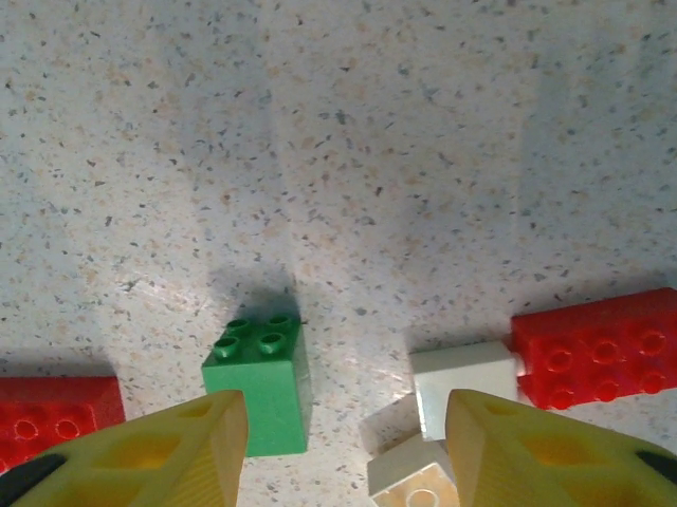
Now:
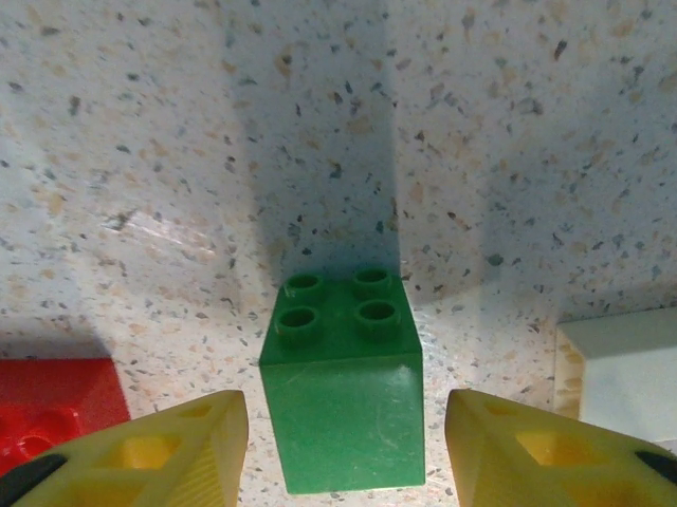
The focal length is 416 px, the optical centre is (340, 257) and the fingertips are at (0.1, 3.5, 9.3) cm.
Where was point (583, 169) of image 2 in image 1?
[405, 256]
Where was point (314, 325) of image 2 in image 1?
[236, 347]
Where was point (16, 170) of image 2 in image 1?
[70, 256]
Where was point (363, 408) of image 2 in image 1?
[263, 397]
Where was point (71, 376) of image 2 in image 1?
[89, 389]
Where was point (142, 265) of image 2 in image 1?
[140, 313]
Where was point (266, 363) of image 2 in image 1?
[204, 368]
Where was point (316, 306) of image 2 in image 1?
[240, 337]
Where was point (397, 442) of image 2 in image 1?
[285, 420]
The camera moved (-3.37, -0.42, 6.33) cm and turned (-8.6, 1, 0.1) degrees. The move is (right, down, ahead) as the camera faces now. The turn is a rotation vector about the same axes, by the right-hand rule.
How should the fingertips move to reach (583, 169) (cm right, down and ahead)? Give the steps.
Match in image 1: (405, 256)
Lens distortion: small
Corrected for the turn = (405, 256) rotated by (8.6, -1, -0.1) degrees = (398, 193)
Parallax in x = 398 - 583 = -185 px
Pixels from centre = 398 - 340 = 58 px
Depth = (focal length * move right - pixels from centre * move ahead) / parallax = (416 * (-3.37) - 58 * 6.33) / (-185) = (-1401.92 - 367.14) / (-185) = -1769.06 / (-185) = 9.6 cm
Right of the camera = (x - centre x) * depth / focal length = (583 - 340) * 9.6 / 416 = 5.6 cm
Down from the camera = (y - centre y) * depth / focal length = (169 - 257) * 9.6 / 416 = -2.0 cm
Offset = (right, down, depth) - fingertips = (5.6, -2.0, 9.6) - (0.1, 3.5, 9.3) = (5.5, -5.5, 0.3) cm
Would closing now pinch that exact spot? no
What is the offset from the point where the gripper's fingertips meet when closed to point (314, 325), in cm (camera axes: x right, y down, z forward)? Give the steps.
Match in image 1: (236, 347)
Lens distortion: small
Corrected for the turn = (236, 347) rotated by (8.6, -1, -0.1) degrees = (231, 284)
Parallax in x = 231 - 314 = -83 px
Pixels from centre = 231 - 340 = -109 px
Depth = (focal length * move right - pixels from centre * move ahead) / parallax = (416 * (-3.37) - (-109) * 6.33) / (-83) = (-1401.92 - (-689.97)) / (-83) = -711.95 / (-83) = 8.6 cm
Right of the camera = (x - centre x) * depth / focal length = (314 - 340) * 8.6 / 416 = -0.5 cm
Down from the camera = (y - centre y) * depth / focal length = (325 - 257) * 8.6 / 416 = 1.4 cm
Offset = (right, down, depth) - fingertips = (-0.5, 1.4, 8.6) - (0.1, 3.5, 9.3) = (-0.6, -2.1, -0.7) cm
Would closing now pinch that exact spot? no
